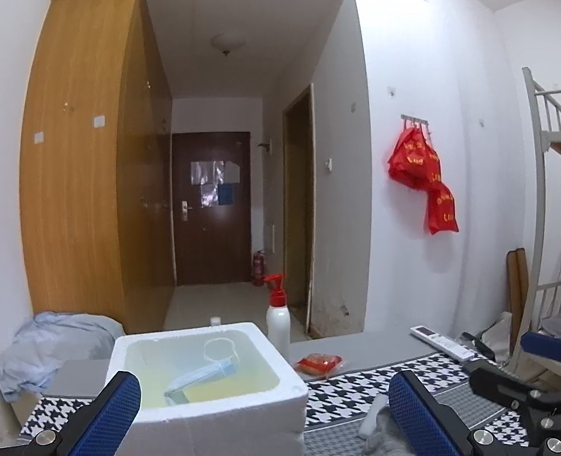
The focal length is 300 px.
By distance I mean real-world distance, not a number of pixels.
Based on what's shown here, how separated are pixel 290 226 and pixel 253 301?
947 mm

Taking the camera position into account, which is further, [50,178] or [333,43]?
[333,43]

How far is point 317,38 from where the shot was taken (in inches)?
80.73

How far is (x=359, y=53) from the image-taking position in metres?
1.505

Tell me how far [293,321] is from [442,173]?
183.8 centimetres

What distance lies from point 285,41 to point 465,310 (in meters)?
2.610

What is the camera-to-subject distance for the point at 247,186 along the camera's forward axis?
399.9 cm

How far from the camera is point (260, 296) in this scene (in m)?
3.426

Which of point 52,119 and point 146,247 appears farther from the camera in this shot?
point 146,247

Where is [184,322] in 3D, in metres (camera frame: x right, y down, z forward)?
(-0.892, 0.865, 2.600)

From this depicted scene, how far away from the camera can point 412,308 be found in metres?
1.641

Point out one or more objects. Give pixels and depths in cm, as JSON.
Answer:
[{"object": "white foam box", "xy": [208, 439], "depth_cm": 18.8}, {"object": "blue face mask", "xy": [208, 373], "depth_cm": 30.2}]

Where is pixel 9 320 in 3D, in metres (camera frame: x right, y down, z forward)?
(-1.288, 0.362, 0.944)

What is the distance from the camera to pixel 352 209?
5.676ft

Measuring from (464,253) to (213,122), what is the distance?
3357mm

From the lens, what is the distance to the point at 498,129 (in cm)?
177.4

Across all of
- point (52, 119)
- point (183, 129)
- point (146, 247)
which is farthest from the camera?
point (183, 129)

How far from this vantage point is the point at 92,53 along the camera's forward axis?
1.187 metres
